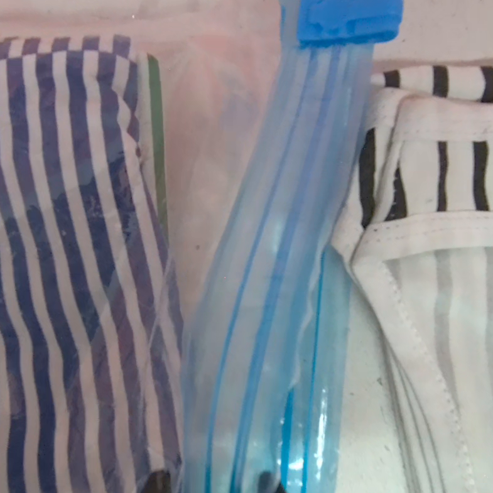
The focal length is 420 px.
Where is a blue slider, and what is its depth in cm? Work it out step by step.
Position in the image: (351, 14)
Edge pixels: (299, 17), (402, 14)
Apparent size = sqrt((402 - 299)**2 + (17 - 14)**2) = 103 px
Real size ~ 3.4 cm
Distance = focal length * real size / apparent size = 420 * 3.4 / 103 = 13.9 cm
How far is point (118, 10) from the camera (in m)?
0.174
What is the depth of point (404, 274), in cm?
14.6
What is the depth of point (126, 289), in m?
0.137
